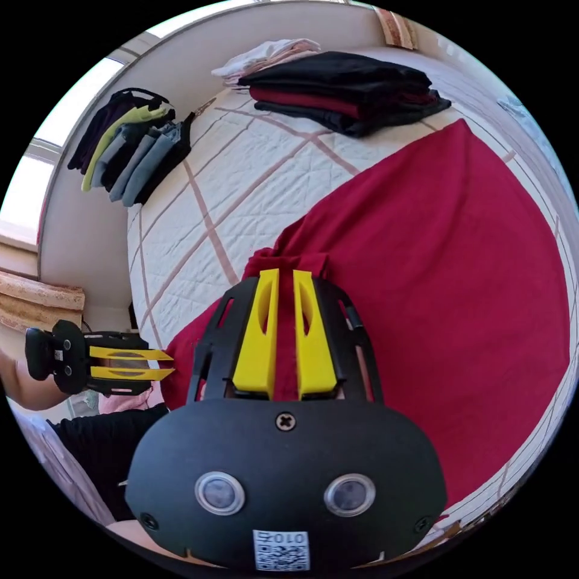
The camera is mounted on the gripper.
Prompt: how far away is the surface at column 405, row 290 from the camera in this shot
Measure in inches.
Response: 4.9 in.

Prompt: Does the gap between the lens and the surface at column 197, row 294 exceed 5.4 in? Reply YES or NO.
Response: YES.

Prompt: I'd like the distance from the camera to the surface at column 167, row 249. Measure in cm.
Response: 24.8 cm.

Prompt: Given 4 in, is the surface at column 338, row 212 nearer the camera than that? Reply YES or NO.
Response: NO.

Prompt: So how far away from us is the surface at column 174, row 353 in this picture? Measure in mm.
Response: 204 mm.

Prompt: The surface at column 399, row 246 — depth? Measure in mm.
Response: 130 mm.

